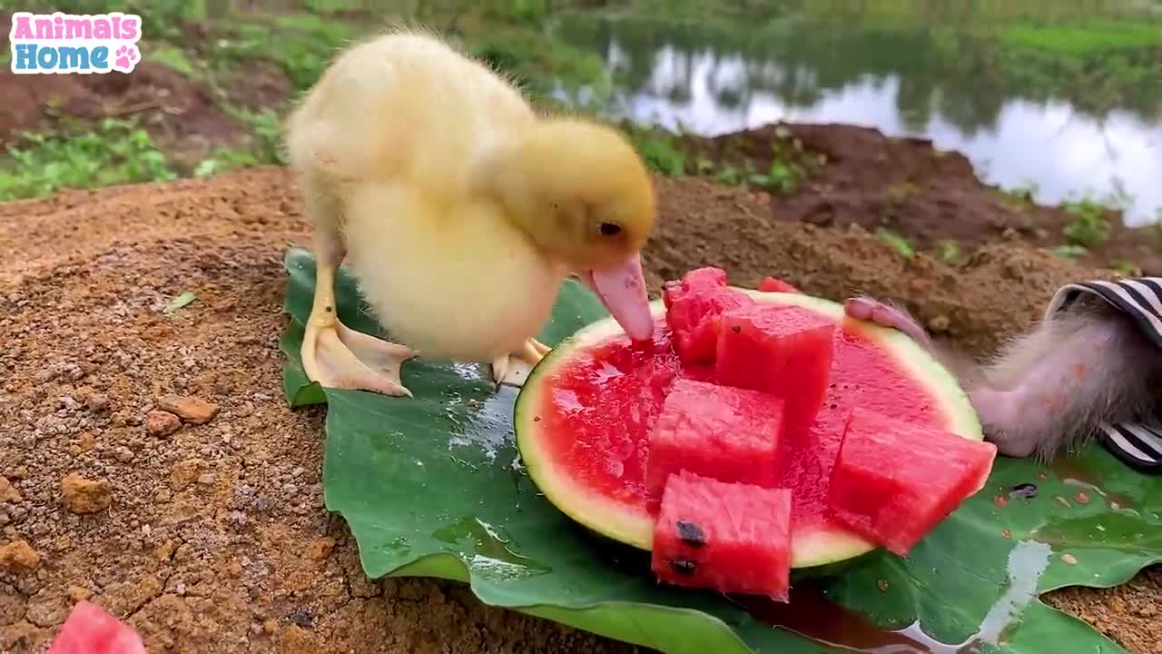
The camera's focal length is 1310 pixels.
Could a parallel gripper set to 0.97 in close around the watermelon cube at pixel (903, 477)? (yes/no)
=> no
how long the halved watermelon at pixel (630, 397) is (inches)? Round it. Leave out the unit.
=> 5
Let me know the depth of the watermelon cube at pixel (903, 477). (Unit: inches) Round it. Leave out the unit.
=> 13
